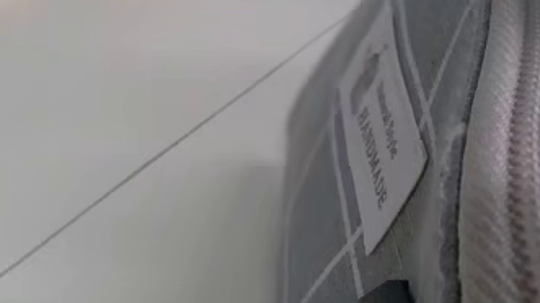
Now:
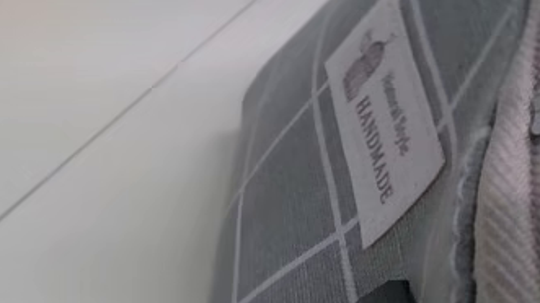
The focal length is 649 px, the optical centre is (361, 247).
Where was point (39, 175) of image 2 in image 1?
[177, 133]
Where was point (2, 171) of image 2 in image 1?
[143, 127]
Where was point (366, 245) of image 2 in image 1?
moved
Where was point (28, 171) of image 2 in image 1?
[167, 129]
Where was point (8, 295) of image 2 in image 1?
[155, 231]
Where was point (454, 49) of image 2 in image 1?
moved
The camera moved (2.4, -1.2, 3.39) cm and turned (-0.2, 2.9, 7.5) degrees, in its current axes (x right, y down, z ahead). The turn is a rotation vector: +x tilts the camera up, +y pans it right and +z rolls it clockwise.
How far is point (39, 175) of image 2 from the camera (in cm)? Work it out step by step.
Same point in image 1: (177, 133)
Lens distortion: small
Without the rotation = (177, 133) rotated by (0.2, -2.9, -7.5) degrees = (127, 156)
Disparity in x = 127 − 39 = 88 px
Pixels from centre = 127 − 361 = -234 px
Depth = (focal length × move right − pixels from centre × move ahead) / disparity = (649 × 2.4 − (-234) × 3.39) / 88 = (1557.6 − (-793.26)) / 88 = 2350.86 / 88 = 26.7 cm
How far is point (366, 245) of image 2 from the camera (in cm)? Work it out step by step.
Same point in image 1: it moved, so can't triangulate
Depth by eye ≈ 11.6 cm
